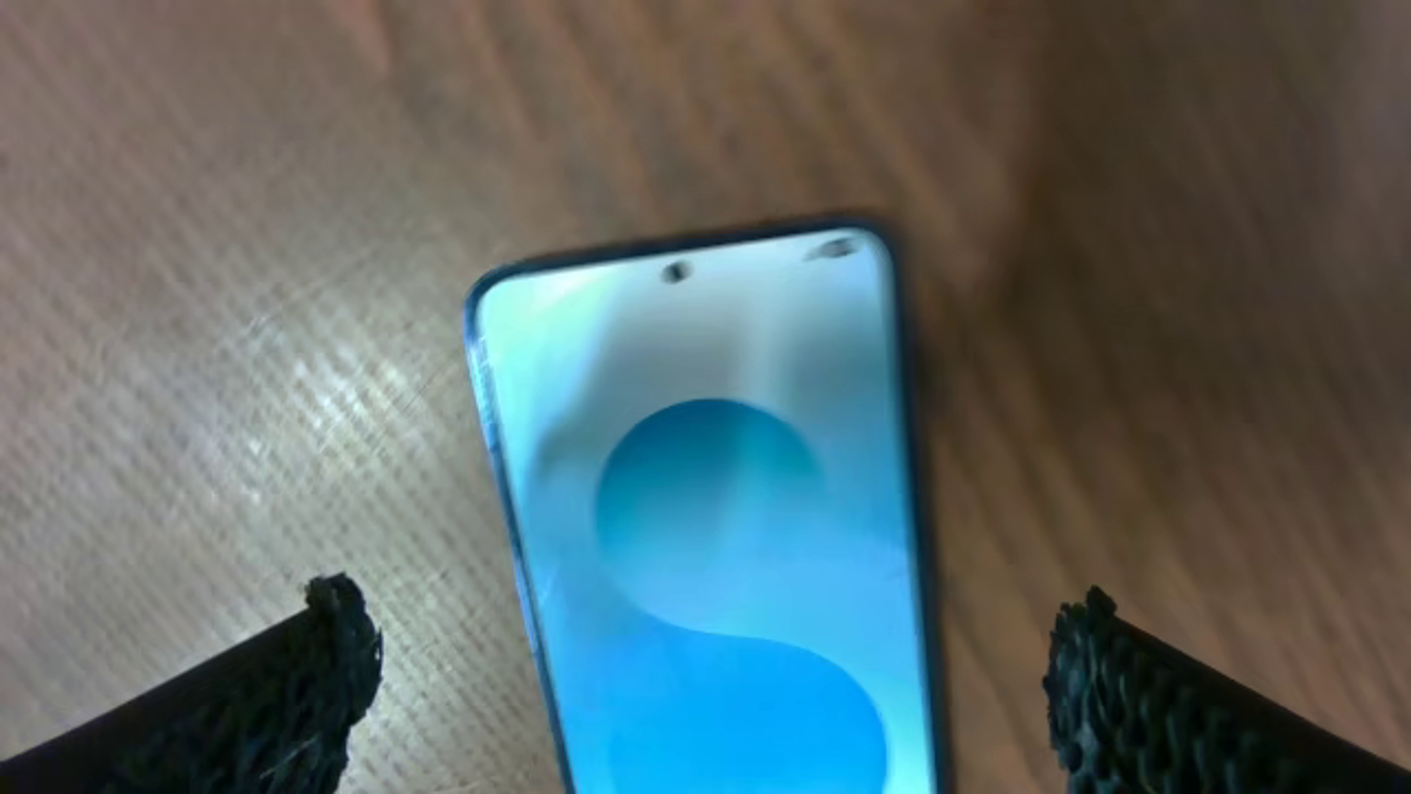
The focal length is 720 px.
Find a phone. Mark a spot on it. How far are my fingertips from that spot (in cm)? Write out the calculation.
Where the fingertips would meet: pixel (704, 651), depth ≈ 9.5 cm
Phone: pixel (693, 384), depth ≈ 12.9 cm
Forward = object depth − fingertip depth = 12.9 − 9.5 = 3.4 cm
Right of the fingertips ≈ -0.2 cm
Down from the fingertips ≈ -3.6 cm
Distance = √(forward² + right² + down²) = √(3.4² + (-0.2)² + (-3.6)²) = 5.0 cm
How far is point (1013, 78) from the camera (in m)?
0.13
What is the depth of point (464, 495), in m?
0.14
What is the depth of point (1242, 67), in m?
0.13
